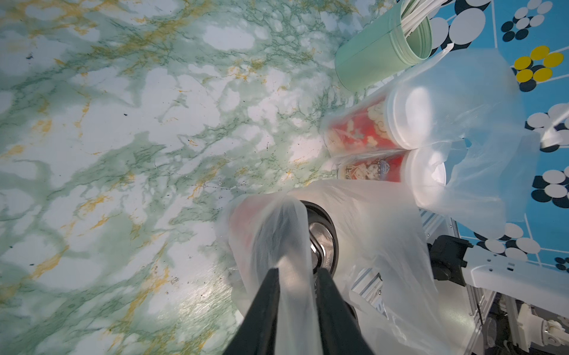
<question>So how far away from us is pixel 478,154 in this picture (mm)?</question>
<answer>~218 mm</answer>
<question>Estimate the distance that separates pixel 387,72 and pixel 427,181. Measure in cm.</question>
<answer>~23.8 cm</answer>
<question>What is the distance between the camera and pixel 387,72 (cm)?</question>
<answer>~40.9 cm</answer>
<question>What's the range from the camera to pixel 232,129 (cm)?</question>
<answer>~32.6 cm</answer>
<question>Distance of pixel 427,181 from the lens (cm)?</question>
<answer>~28.3 cm</answer>
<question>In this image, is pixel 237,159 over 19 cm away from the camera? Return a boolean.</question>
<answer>True</answer>
